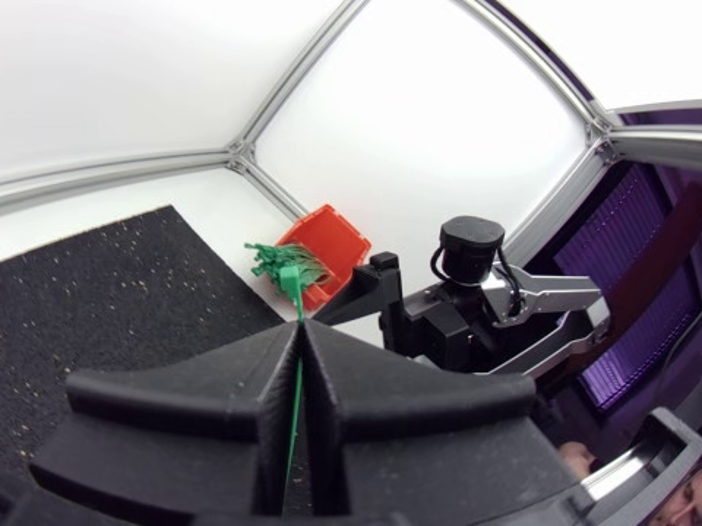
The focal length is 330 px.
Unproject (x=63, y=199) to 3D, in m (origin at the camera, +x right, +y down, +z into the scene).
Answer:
(-0.427, -0.089, 0.353)

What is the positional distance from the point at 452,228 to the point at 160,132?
0.553 meters

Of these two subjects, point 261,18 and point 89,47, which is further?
point 261,18

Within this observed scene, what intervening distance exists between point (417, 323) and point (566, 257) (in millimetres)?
2652

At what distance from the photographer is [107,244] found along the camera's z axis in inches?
14.43

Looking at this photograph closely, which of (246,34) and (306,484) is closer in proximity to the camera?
(306,484)

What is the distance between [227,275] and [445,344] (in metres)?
0.380

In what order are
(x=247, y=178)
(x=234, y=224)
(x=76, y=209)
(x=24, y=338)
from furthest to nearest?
(x=247, y=178), (x=234, y=224), (x=76, y=209), (x=24, y=338)

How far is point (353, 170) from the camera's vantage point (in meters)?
0.827

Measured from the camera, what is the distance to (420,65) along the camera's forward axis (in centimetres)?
70.4

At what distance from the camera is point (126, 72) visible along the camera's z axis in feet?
1.120

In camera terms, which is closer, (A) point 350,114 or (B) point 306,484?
(B) point 306,484

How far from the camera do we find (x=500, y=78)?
67.5cm

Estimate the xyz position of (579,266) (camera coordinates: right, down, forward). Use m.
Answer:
(1.936, 0.070, 2.306)

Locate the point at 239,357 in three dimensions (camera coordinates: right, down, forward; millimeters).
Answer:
(-22, 19, 62)

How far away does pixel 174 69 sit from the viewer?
0.429 m

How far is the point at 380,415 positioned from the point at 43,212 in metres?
0.515

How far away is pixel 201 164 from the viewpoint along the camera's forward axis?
27.11 inches

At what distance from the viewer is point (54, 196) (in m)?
0.336

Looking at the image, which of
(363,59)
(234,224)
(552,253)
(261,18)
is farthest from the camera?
(552,253)

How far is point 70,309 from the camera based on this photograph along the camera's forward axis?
0.271 meters

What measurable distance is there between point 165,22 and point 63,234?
0.342m

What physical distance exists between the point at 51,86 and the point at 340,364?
1.537 ft
